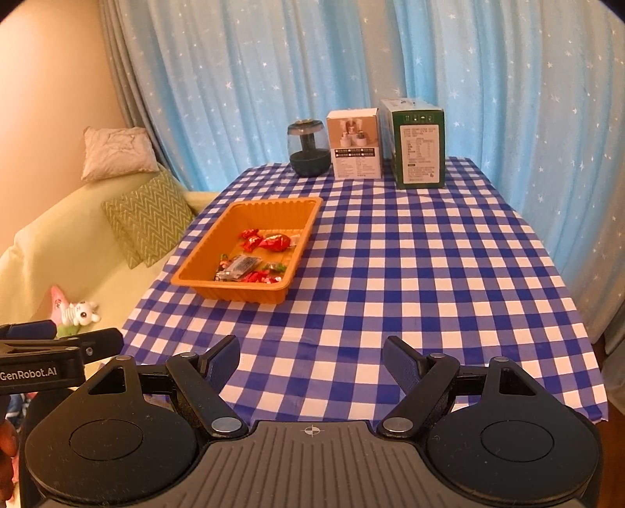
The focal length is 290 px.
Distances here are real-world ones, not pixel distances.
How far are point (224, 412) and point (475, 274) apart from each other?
474mm

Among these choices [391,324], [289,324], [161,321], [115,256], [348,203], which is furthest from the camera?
[115,256]

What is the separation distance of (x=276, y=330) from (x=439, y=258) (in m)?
0.301

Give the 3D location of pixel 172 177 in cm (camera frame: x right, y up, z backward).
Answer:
(-73.9, 49.1, -137.3)

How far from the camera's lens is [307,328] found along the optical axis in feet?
1.362

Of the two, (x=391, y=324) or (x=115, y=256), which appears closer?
(x=391, y=324)

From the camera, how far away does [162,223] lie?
1283mm

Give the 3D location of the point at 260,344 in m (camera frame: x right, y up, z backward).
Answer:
(-0.074, -0.106, -0.406)

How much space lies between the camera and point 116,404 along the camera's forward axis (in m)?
0.056

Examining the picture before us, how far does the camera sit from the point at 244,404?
33.0cm

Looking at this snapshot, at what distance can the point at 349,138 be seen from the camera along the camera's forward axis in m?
0.714

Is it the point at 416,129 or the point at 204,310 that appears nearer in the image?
the point at 204,310

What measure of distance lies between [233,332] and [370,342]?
0.207 meters

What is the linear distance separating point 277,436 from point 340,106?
3.642 ft

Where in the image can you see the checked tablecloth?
(430, 274)

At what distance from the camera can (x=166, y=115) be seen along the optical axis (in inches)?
49.85

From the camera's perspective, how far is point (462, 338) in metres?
0.349

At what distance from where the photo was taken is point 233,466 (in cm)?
4.4
